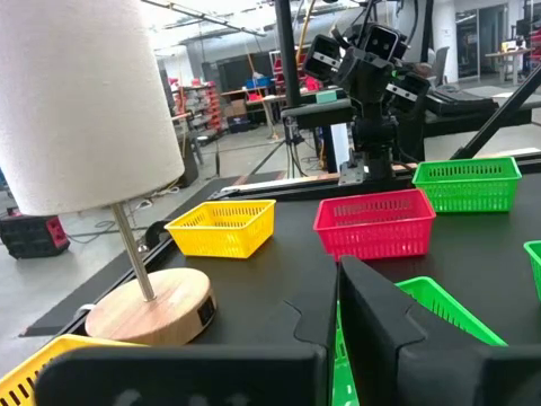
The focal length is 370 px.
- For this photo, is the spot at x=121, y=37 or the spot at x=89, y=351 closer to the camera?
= spot at x=89, y=351
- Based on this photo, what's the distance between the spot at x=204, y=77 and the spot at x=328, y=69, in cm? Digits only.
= 415.2
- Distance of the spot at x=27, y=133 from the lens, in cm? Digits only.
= 30.2
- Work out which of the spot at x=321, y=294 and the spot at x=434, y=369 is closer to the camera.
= spot at x=434, y=369
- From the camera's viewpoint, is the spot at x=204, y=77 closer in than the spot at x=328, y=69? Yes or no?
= No.
